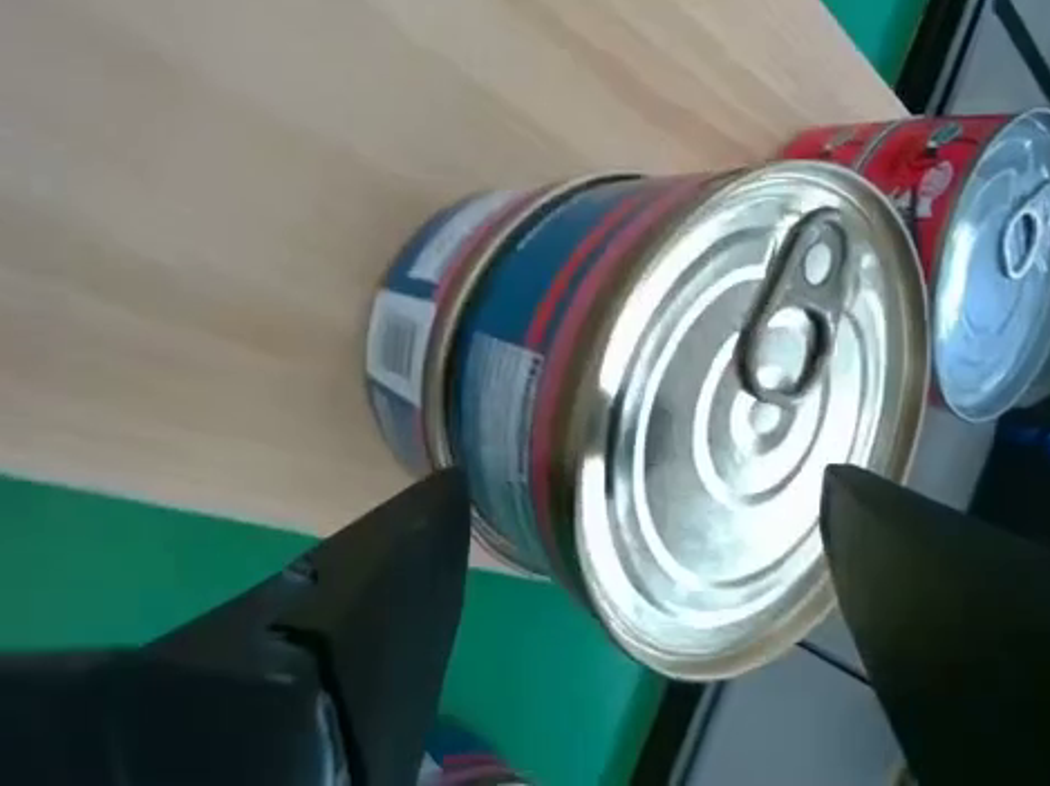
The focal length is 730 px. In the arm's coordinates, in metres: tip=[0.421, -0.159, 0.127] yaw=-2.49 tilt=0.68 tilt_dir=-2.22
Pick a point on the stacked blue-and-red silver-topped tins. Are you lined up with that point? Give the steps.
Stacked blue-and-red silver-topped tins: at (634, 428)
Where the gripper would land if lowered vertically: (630, 502)
Error right in the picture ≈ 0.000 m
Error up in the picture ≈ 0.011 m
Picture right, in the arm's axes = (cos(yaw), sin(yaw)) = (cos(-2.49), sin(-2.49)) = (-0.795, -0.606)
Picture up, in the arm's axes = (-sin(yaw), cos(yaw)) = (0.606, -0.795)
Move = error right · picture right + error up · picture up = 0.000 · (-0.795, -0.606) + 0.011 · (0.606, -0.795) = (0.007, -0.009) m
Target = tip + move = (0.421, -0.159) + (0.007, -0.009) = (0.428, -0.168) m
Length of the move = √(0.007² + (-0.009)²) = 0.011 m
Lined up (within 0.02 m)? 0.011 < 0.02, so yes
